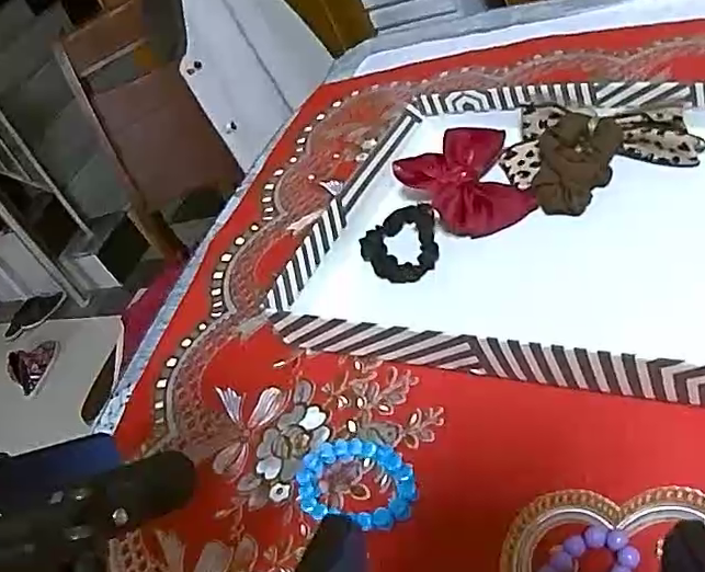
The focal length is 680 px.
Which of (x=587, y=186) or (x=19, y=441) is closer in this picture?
(x=587, y=186)

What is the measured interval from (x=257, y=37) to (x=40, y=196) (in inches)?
65.20

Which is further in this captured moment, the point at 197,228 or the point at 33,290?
the point at 33,290

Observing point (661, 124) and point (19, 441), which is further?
point (19, 441)

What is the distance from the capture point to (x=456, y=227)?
1.375 feet

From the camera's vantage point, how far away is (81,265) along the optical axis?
92.91 inches

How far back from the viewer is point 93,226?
2.414 meters

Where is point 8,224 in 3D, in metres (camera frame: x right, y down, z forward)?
(-1.244, -0.244, 2.176)

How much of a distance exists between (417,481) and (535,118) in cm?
27.2

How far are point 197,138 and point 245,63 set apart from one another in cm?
19.3

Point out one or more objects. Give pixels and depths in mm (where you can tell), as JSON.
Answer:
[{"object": "blue bead bracelet", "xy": [357, 482]}, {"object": "striped tray", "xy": [571, 365], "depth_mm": 294}]

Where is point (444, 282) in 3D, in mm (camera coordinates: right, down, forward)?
(56, -2, 407)

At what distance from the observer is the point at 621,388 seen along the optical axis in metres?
0.290

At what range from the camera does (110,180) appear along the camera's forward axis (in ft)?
8.049

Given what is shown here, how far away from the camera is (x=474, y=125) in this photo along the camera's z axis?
1.664ft

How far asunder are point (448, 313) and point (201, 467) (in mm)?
176

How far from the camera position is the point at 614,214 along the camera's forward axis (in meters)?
0.382

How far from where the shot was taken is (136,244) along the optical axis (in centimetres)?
241.1
